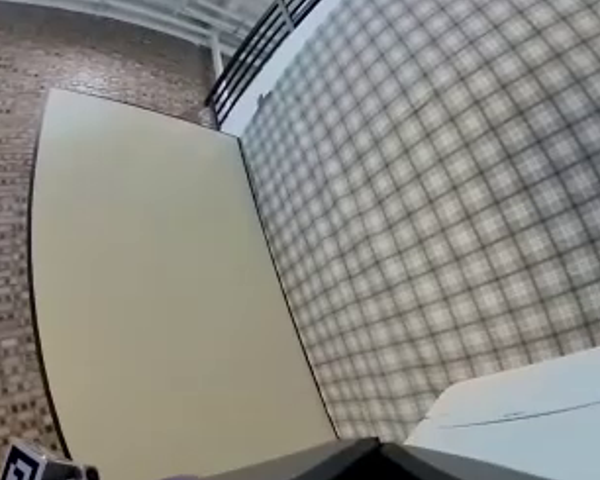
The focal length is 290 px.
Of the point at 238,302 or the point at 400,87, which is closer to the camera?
the point at 400,87

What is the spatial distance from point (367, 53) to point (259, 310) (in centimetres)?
96.5

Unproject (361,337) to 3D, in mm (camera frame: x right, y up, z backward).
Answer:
(192, -316, -908)

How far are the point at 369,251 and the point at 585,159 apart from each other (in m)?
0.616

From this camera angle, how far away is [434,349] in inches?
27.27

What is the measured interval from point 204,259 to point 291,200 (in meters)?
0.385

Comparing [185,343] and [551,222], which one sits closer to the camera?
[551,222]

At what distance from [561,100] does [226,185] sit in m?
1.221

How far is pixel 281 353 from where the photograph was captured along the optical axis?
1.096 metres

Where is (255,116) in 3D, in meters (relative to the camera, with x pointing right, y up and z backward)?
(-0.215, 0.566, -1.390)

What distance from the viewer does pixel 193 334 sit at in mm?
925

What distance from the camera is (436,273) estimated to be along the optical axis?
699 mm

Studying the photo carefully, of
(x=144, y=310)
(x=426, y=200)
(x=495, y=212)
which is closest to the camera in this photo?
(x=495, y=212)

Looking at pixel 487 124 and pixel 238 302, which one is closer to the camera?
pixel 487 124

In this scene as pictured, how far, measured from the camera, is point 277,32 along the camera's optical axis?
2.582 m

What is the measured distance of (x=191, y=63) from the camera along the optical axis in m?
3.650

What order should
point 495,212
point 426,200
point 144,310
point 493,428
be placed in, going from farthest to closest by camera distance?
point 144,310, point 426,200, point 495,212, point 493,428

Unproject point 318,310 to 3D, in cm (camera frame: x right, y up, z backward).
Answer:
(6.3, -25.9, -108.0)

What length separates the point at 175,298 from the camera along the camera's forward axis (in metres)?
0.949

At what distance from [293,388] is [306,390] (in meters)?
0.067

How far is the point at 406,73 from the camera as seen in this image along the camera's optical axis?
2.529 ft

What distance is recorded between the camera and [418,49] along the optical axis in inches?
29.18

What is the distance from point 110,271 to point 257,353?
54.5 centimetres
